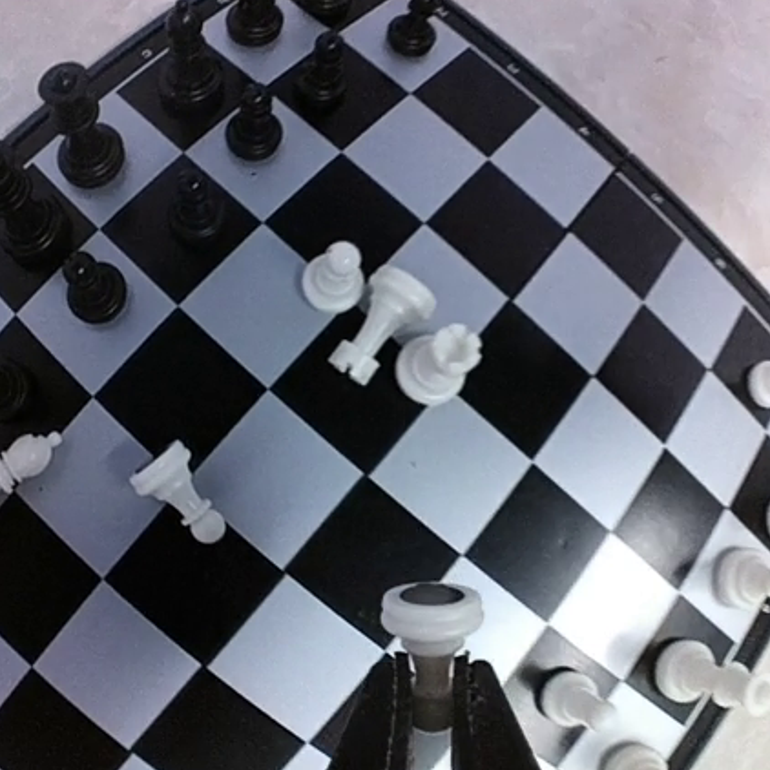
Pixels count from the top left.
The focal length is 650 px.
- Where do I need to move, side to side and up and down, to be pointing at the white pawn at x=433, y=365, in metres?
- Right by 0.002 meters, up by 0.019 meters.
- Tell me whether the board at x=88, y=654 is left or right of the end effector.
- Left.
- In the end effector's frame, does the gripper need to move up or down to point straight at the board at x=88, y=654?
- Down.
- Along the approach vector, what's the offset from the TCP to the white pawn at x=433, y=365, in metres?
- 0.078 meters.
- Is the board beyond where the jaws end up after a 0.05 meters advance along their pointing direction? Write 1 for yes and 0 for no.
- 0
